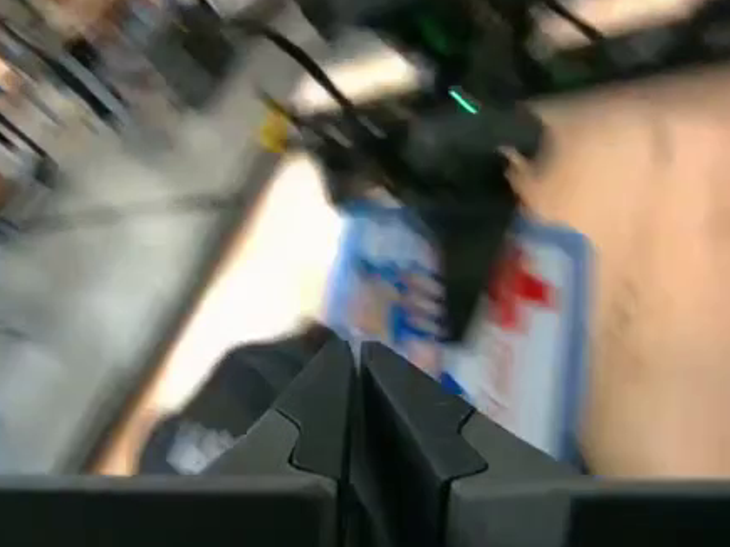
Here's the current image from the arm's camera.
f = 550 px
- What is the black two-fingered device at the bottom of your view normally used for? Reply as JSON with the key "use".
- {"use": "gripping and holding objects"}
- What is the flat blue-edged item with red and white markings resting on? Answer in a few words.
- A light wooden-looking surface
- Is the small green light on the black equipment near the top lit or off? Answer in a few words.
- Lit
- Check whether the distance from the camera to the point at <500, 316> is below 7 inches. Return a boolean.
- false
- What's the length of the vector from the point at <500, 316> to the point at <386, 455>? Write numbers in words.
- nine inches
